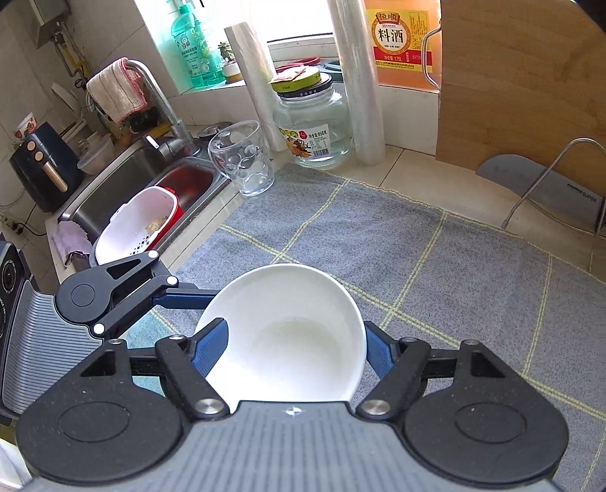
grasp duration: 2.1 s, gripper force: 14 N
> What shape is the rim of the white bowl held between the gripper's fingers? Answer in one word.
Round
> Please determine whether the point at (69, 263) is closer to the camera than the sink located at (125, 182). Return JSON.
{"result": true}
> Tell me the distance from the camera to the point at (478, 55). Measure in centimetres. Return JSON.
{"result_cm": 18.8}
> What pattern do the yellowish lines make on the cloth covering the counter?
A grid of large squares
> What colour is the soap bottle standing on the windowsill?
The soap bottle is green.
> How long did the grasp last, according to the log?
2.1 s
